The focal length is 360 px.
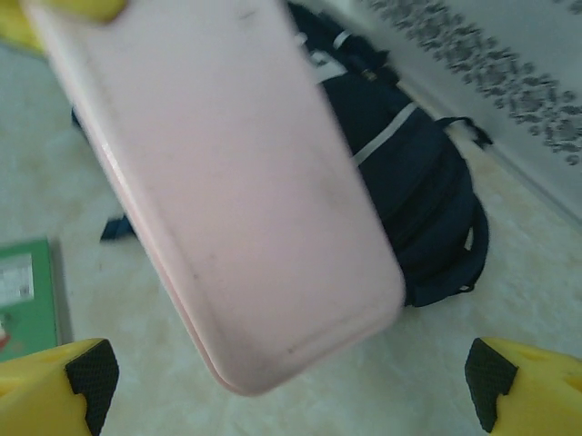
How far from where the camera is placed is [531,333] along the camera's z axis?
367 millimetres

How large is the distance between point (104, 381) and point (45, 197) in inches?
13.98

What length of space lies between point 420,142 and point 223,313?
1.005 feet

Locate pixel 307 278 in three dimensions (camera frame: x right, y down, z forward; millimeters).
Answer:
(6, 22, 139)

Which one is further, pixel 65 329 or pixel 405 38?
pixel 405 38

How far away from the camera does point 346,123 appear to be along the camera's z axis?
14.85 inches

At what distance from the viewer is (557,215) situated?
1.510 ft

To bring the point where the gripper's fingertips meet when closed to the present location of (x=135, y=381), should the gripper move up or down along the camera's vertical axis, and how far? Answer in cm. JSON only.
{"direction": "down", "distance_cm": 9.6}

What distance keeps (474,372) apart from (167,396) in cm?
26.9

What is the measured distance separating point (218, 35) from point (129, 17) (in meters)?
0.03

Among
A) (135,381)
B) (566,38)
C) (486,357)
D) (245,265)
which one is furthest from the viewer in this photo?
(566,38)

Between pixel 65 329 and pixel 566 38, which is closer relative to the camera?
pixel 65 329

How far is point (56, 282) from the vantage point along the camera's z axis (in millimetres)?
323

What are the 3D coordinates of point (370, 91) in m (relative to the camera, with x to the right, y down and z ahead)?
(0.097, -0.159, 0.435)

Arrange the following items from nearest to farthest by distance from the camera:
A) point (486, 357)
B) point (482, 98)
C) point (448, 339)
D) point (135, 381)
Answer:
point (486, 357) → point (135, 381) → point (448, 339) → point (482, 98)

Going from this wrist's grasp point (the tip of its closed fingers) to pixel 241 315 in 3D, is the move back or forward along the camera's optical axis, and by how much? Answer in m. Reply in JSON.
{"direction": "forward", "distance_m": 0.040}

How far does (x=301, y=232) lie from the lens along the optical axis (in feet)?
0.46

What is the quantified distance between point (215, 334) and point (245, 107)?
86 mm

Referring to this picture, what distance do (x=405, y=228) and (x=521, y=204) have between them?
0.799 ft

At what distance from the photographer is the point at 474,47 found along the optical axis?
49.5 cm

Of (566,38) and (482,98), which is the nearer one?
(566,38)

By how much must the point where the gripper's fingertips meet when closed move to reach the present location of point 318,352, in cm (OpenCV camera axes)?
(1.0, 1.6, 4.8)

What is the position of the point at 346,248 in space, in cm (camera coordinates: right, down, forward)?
(2.2, 1.1, 14.2)

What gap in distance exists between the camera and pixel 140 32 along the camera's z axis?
0.13 meters

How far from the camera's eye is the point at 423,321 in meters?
0.36

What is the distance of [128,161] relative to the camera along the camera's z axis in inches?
5.06

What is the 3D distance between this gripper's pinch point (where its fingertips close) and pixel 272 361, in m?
0.05
